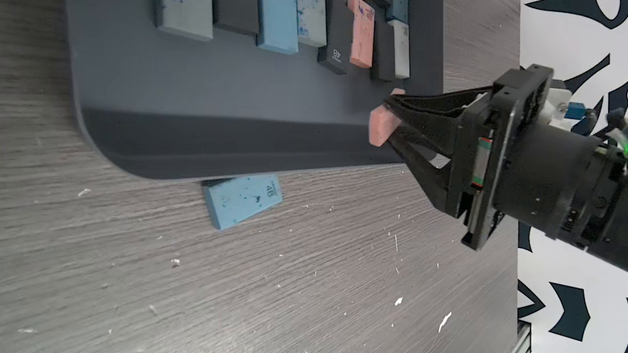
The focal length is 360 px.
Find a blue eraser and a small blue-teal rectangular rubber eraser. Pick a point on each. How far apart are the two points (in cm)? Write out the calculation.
Blue eraser: at (236, 197), depth ≈ 20.9 cm
Small blue-teal rectangular rubber eraser: at (279, 19), depth ≈ 22.2 cm
Gap across the image ≈ 10.6 cm
Depth gap = 22.2 - 20.9 = 1.3 cm
Straight-line distance = sqrt(gap across the image^2 + depth gap^2) = sqrt(10.6^2 + 1.3^2) = 10.7 cm
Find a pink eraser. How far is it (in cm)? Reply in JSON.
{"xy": [361, 59], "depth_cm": 28.5}
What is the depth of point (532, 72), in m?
0.199
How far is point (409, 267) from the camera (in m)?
0.376
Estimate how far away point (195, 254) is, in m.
0.202
